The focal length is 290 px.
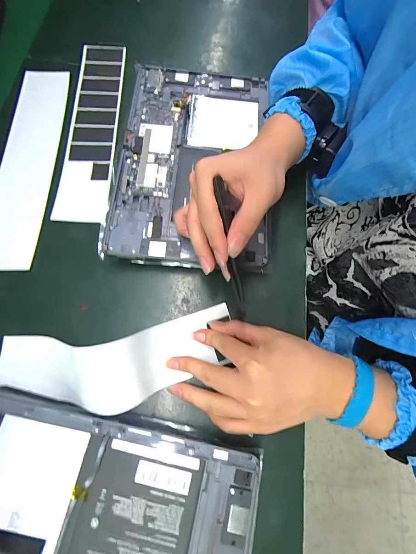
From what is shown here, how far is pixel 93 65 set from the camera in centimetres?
38.6

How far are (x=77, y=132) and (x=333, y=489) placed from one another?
3.724ft

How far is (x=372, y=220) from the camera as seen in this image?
0.859ft

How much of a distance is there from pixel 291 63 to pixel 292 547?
0.46m

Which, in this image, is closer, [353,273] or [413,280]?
[413,280]

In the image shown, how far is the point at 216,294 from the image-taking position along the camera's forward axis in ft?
1.04

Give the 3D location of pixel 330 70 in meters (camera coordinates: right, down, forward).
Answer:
(0.124, -0.210, 0.269)

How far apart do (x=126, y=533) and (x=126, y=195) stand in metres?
0.29

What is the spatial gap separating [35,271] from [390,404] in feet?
1.18

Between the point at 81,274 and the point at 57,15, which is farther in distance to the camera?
the point at 57,15

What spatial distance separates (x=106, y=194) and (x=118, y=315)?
0.14m

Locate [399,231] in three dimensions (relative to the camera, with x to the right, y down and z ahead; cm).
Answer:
(14.0, -3.5, 20.5)

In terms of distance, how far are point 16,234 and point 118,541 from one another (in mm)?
298

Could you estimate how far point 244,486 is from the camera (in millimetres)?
255

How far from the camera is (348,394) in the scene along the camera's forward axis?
25.3 centimetres

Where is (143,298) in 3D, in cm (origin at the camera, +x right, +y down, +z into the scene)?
(-6.7, 1.9, 31.8)

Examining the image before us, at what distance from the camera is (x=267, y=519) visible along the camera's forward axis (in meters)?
0.27

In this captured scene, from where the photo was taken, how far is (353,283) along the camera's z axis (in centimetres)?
29.7

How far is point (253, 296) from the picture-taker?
32.8cm

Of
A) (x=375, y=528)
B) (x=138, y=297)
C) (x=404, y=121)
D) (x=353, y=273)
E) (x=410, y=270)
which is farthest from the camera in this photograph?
(x=375, y=528)

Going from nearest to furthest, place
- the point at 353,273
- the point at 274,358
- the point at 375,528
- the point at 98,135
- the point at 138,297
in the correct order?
the point at 274,358 → the point at 353,273 → the point at 138,297 → the point at 98,135 → the point at 375,528

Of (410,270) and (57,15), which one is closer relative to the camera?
(410,270)

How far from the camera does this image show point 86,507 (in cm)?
25.2
